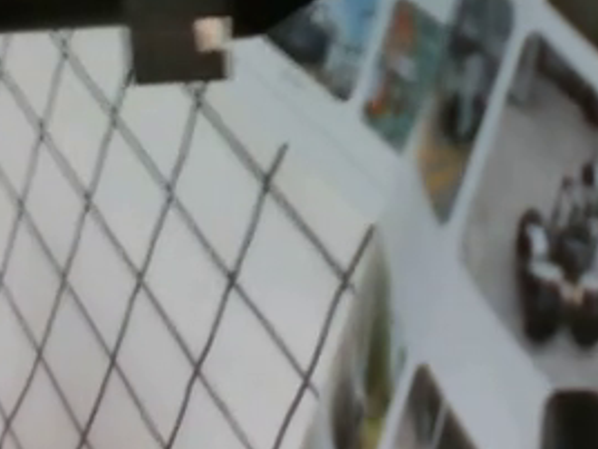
How far back from the lens is the surface at (x=271, y=436), in mm? Tell me briefly.

The camera sees the surface at (x=271, y=436) at a depth of 442 mm.

How far back from the lens is the surface at (x=349, y=48), in mm? Tell me briefly.

The camera sees the surface at (x=349, y=48) at a depth of 396 mm.

How far back from the lens is the surface at (x=190, y=427), in mm? Tell me briefly.

The camera sees the surface at (x=190, y=427) at a depth of 482 mm.

